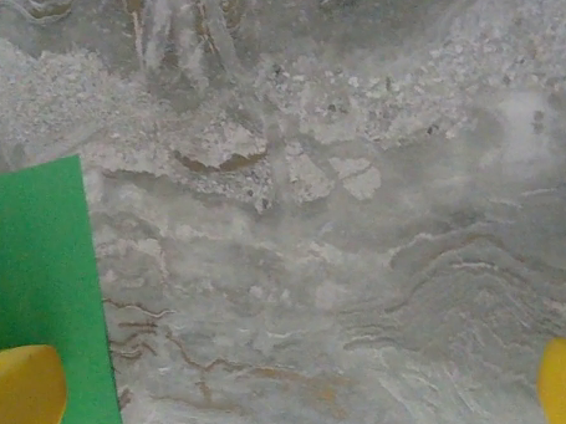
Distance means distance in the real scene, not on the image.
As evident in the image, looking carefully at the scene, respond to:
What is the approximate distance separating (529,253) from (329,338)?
0.066 meters

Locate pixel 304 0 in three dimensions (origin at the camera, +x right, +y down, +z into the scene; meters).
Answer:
(0.006, -0.065, 0.145)

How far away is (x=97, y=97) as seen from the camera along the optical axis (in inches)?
7.81

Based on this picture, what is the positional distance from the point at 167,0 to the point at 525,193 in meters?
0.137

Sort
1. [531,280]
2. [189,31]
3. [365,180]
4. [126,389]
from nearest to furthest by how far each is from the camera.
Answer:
[531,280]
[365,180]
[189,31]
[126,389]

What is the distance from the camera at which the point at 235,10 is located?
0.158 metres

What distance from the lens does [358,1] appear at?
0.447 ft

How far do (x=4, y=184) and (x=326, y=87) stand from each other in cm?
17.9

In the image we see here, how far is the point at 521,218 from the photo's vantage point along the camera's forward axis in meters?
0.121

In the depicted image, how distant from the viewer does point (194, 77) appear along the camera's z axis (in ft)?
0.560

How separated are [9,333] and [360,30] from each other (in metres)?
0.224

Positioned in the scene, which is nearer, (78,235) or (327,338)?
(327,338)

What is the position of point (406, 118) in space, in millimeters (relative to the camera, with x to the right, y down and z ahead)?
(34, -26, 134)

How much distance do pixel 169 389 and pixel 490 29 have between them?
0.559 feet

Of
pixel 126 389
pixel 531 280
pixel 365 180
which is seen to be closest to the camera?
pixel 531 280

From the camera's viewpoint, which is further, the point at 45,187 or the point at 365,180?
the point at 45,187

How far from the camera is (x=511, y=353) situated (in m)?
0.127

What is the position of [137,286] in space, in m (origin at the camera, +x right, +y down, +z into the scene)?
(-0.058, 0.030, 0.199)

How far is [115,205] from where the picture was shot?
0.200 m

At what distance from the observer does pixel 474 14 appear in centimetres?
12.1

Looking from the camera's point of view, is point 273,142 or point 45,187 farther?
point 45,187

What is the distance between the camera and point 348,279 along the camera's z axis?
0.149 metres
